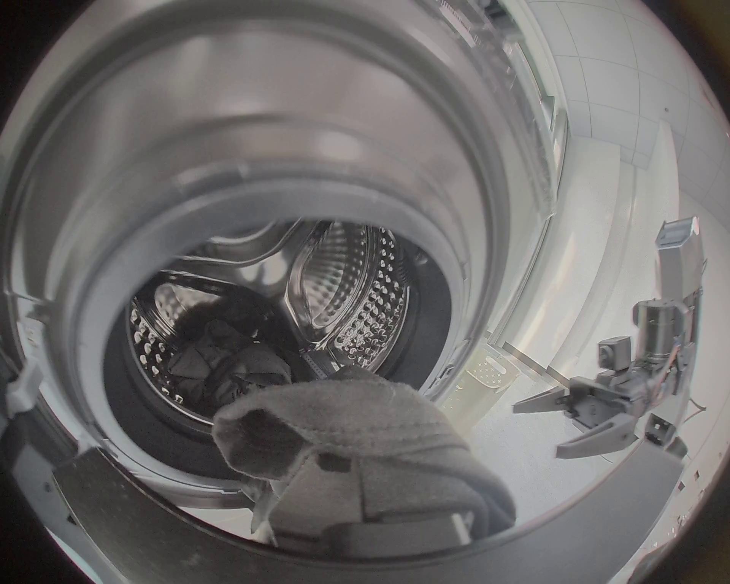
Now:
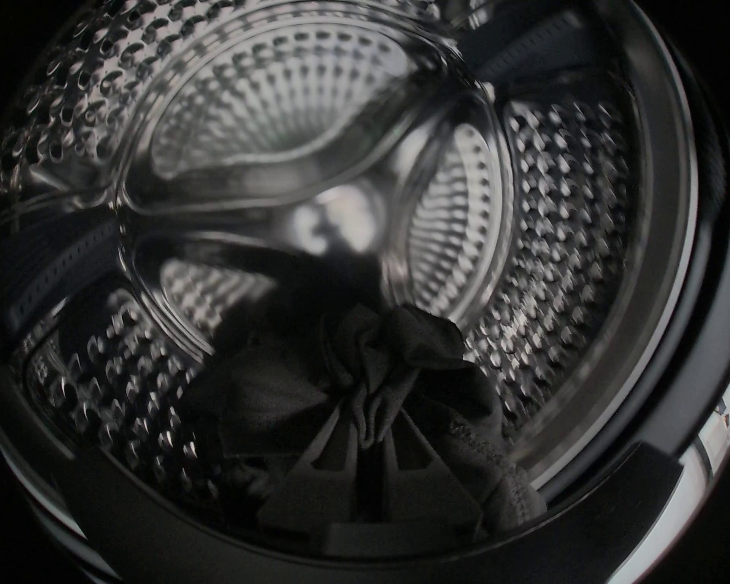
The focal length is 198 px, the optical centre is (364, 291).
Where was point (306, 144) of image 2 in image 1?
[249, 236]
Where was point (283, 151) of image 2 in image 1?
[237, 238]
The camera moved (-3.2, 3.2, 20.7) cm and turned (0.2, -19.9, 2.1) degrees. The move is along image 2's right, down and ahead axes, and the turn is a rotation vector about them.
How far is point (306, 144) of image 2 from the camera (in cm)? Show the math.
Match in image 1: (249, 236)
Lens distortion: too large to triangulate
Depth by eye ≈ 14.0 cm
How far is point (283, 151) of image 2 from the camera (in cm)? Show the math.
Match in image 1: (237, 238)
Lens distortion: too large to triangulate
Depth by eye ≈ 13.8 cm
